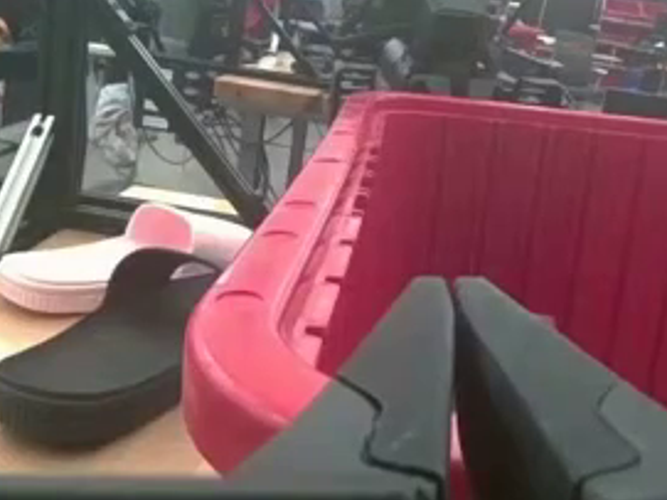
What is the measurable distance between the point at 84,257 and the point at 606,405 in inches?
24.09

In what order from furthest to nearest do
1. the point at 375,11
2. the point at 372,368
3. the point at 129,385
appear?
1. the point at 375,11
2. the point at 129,385
3. the point at 372,368

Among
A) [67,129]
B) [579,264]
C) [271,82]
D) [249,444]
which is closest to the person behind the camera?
[249,444]

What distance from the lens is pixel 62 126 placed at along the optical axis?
2.501ft

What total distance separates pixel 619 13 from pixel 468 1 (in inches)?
173.67

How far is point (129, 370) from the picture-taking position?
0.48 metres

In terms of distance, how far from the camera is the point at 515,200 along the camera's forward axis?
0.52 metres

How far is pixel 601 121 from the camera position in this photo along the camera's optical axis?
0.50 meters

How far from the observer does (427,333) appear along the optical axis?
0.297 feet

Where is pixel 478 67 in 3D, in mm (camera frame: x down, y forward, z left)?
(-142, 613, -113)

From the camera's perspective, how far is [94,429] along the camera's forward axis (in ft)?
1.46

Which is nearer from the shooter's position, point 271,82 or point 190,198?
point 190,198

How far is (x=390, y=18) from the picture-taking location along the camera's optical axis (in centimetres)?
63.7

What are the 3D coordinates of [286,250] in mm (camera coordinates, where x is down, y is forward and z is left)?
(0, 190, 11)

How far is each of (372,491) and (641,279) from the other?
0.53 meters

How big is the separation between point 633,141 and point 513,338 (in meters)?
0.46

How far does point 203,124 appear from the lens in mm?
760

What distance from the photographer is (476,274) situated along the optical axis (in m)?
0.54

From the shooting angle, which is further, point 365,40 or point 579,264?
point 365,40

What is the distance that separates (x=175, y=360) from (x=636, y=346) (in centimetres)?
30.6

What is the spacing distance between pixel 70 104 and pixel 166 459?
42.2cm

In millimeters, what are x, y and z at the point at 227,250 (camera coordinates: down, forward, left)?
(-1, 665, 86)
